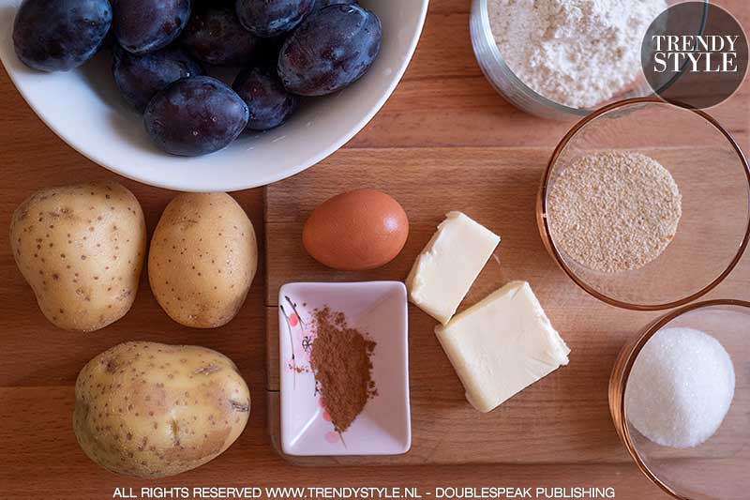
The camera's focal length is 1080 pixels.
Do you know how wide the breadcrumbs is? No need to be exact. Write numbers in words.
Eight centimetres.

From the brown egg at (x=356, y=231), how far is the ground cinnamon at (x=341, y=367)? No need to be exact. Write numbers in words.
Eight centimetres.

depth of the pink ceramic dish
No need to be exact. Write numbers in words.
Sixty centimetres.

Tell me if the raw potato at (x=159, y=408) would slide into a 17 centimetres opening without touching the sides.
Yep.

Does the butter block at (x=502, y=345) fit in 3.1 centimetres of space side to side?
Nope.

Sanity check: how long is the ground cinnamon really? No need to be exact. Write numbers in words.
Seven centimetres.

the brown egg how wide
No need to be exact. Write numbers in words.
Four centimetres.

What's the minimum gripper opening that fits around the ground cinnamon? No need to be exact. Write numbers in words.
Three centimetres.

